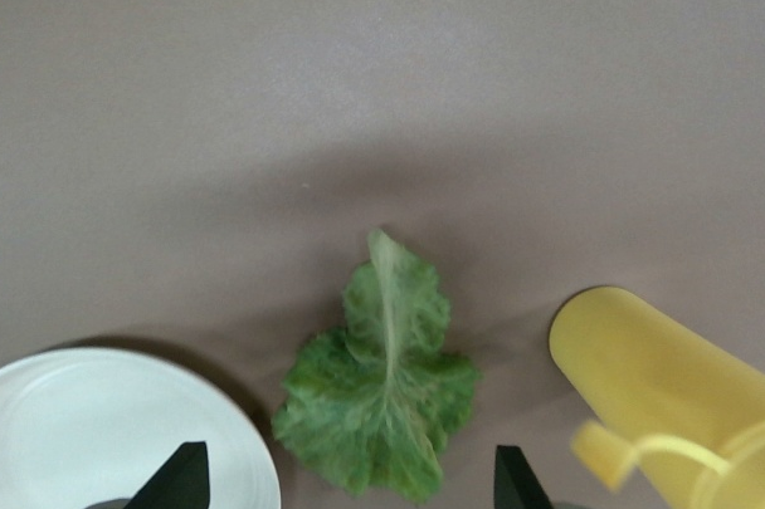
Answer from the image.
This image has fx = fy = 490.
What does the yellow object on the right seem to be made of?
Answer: It seems to be made of plastic.
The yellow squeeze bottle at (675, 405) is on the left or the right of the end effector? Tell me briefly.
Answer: Right, I think.
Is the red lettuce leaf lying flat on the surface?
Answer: The lettuce leaf is green, not red, and it is lying on the surface.
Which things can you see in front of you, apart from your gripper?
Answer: A leaf of lettuce, a white plate, and a yellow bottle.
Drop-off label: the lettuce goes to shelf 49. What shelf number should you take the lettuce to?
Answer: The lettuce should go to shelf 49.
